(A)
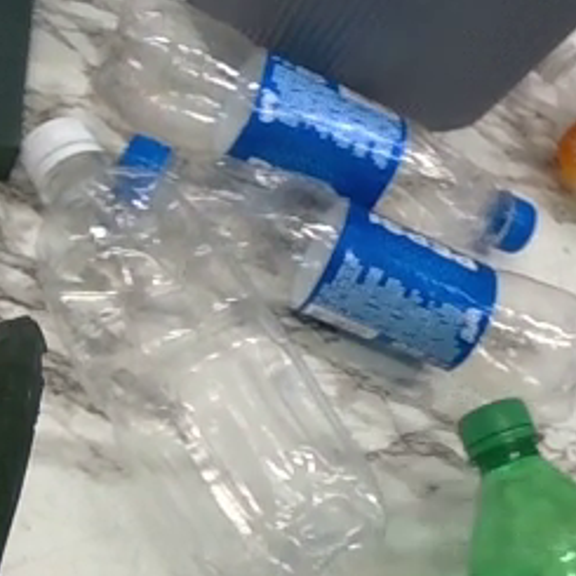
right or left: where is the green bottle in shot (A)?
Right.
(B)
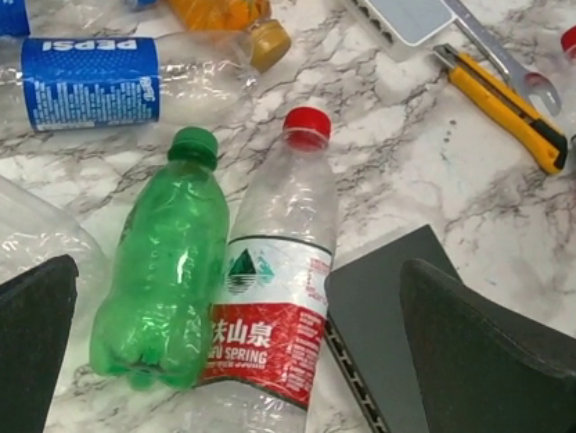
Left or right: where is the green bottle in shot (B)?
Left.
